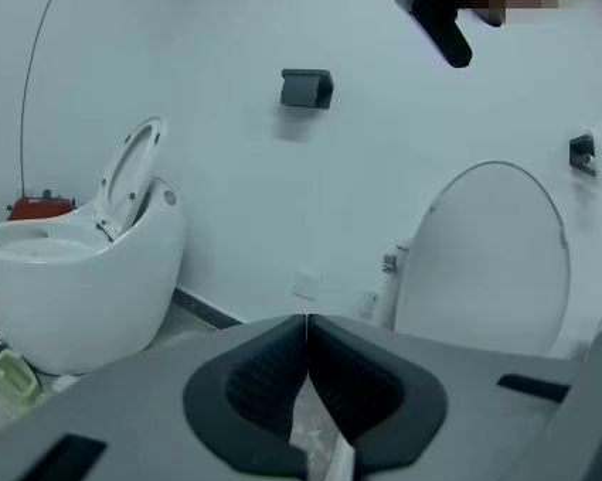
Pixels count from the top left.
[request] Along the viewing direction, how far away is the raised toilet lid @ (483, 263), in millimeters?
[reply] 345
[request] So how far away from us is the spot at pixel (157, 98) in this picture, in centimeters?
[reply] 100.6
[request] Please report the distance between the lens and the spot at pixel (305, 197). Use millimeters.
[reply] 784
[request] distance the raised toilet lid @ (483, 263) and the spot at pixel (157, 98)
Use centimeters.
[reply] 168.6
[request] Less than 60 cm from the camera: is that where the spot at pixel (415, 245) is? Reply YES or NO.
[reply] YES
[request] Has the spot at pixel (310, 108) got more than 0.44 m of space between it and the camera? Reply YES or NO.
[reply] YES
